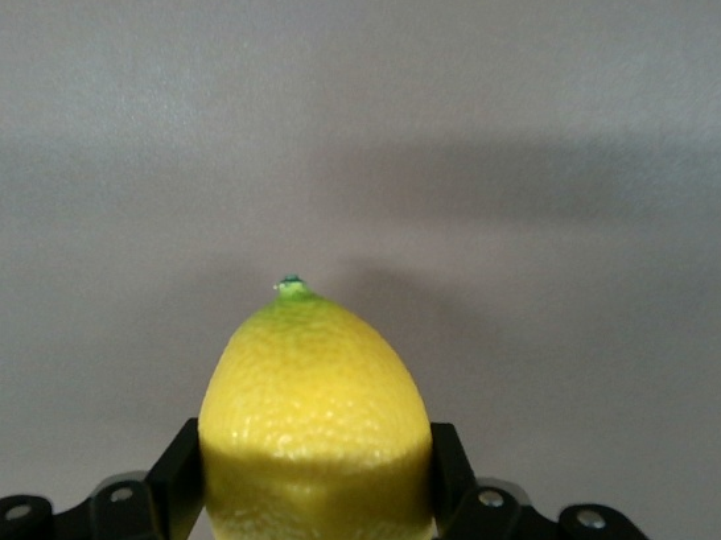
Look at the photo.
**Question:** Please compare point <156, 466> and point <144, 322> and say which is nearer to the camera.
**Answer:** point <156, 466>

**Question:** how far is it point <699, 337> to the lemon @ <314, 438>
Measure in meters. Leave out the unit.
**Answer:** 0.172

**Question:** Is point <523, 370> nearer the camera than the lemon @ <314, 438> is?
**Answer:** no

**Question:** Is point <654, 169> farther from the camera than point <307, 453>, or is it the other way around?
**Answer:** point <654, 169>

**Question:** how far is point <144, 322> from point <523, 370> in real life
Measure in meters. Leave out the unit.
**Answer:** 0.156

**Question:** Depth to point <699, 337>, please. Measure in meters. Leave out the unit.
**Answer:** 0.205

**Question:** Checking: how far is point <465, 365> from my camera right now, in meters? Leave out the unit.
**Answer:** 0.209

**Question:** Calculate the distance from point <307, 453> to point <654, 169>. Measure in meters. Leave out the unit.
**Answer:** 0.164

